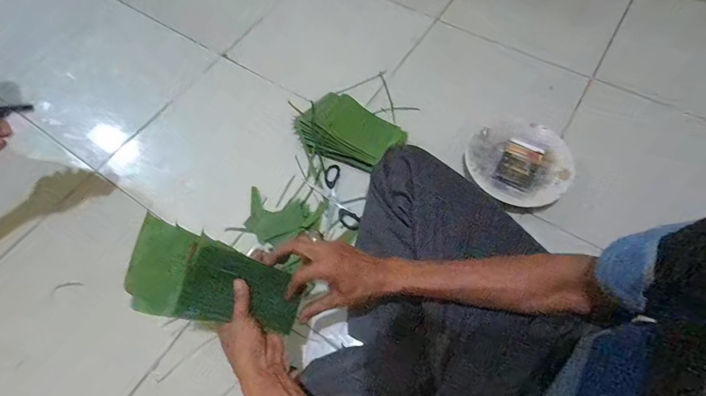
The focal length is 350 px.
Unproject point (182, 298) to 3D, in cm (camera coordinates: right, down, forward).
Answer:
(-20.9, 12.3, 42.7)

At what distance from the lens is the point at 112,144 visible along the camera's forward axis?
0.807 meters

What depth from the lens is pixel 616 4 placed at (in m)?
1.033

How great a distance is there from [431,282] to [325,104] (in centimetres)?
48.2

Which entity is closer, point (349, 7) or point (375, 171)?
point (375, 171)

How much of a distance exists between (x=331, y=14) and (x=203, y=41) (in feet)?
1.217

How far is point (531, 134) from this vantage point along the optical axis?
2.254 feet

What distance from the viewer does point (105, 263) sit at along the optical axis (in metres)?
0.664

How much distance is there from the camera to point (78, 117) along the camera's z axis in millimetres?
827

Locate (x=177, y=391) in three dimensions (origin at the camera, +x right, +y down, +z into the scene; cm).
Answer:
(-28.0, 30.9, 55.5)

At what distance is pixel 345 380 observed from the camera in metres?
0.472

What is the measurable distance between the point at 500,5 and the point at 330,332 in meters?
1.203

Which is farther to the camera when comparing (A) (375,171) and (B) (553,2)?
(B) (553,2)

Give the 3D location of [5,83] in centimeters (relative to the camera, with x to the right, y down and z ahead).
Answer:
(-84.2, -27.7, 84.4)

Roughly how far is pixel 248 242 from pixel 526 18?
1174 mm

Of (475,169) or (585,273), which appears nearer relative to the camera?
(585,273)

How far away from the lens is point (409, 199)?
1.811 feet

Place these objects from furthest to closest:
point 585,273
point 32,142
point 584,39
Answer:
point 584,39
point 32,142
point 585,273

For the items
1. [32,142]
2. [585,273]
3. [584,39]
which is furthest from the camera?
[584,39]

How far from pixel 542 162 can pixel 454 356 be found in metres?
0.424

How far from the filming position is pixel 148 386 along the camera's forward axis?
0.563 m

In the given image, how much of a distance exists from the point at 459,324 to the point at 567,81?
69.1 centimetres

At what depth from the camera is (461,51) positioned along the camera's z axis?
3.109ft
